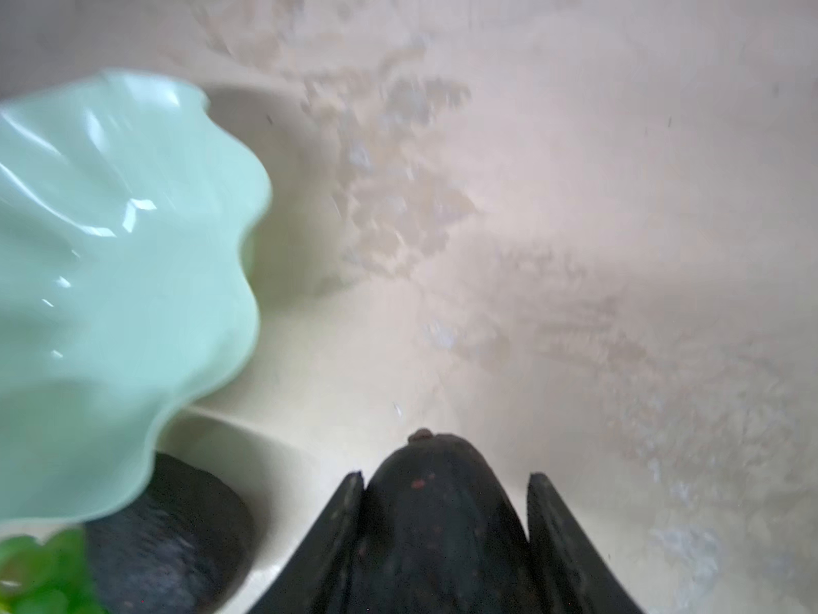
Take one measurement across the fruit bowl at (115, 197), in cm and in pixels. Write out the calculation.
True span ~ 22.1 cm
Edges: (115, 71), (115, 510)
Apparent span = 510 - 71 = 439 px
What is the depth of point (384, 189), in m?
0.237
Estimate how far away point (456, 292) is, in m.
0.213
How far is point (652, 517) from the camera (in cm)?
17.3
